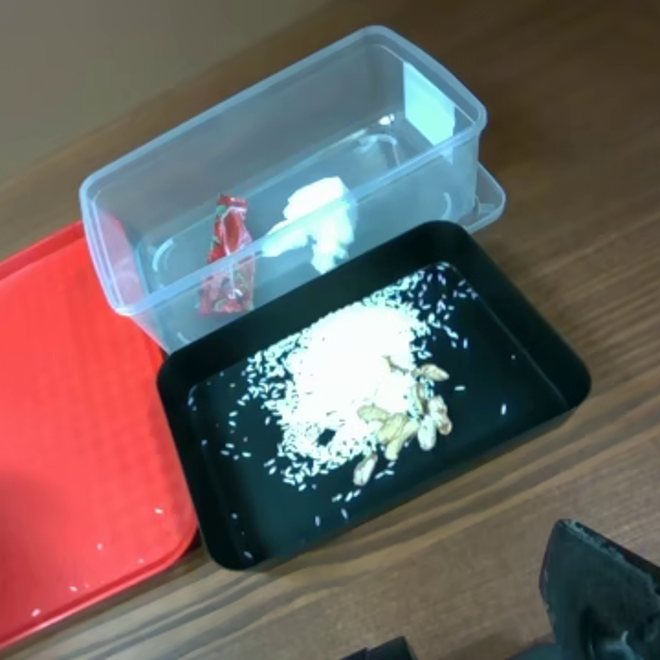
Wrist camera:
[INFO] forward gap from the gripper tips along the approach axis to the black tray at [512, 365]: 302 millimeters
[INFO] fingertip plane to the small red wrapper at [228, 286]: 354 millimeters
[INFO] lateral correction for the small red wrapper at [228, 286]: left by 24 millimeters
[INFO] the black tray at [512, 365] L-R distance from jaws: right by 180 millimeters
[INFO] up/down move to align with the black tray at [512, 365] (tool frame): down by 129 millimeters
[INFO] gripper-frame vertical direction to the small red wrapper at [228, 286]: down
